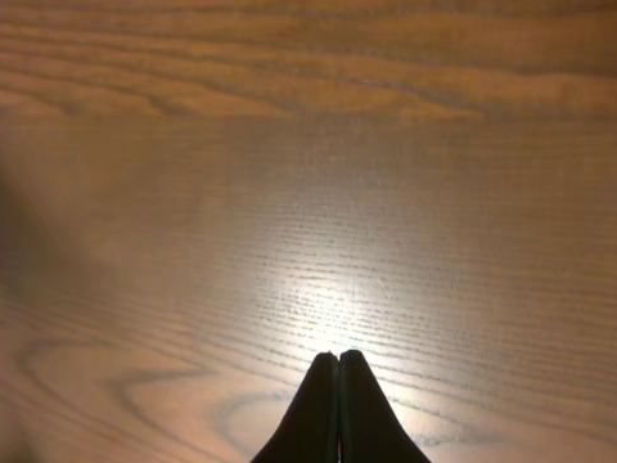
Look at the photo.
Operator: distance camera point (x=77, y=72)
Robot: 29.7 centimetres.
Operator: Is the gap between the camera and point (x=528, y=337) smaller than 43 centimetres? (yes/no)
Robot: Yes.
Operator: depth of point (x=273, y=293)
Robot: 27.3 centimetres.
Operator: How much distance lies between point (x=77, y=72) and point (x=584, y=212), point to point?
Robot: 32.8 centimetres.
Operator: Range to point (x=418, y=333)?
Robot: 24.1 centimetres.
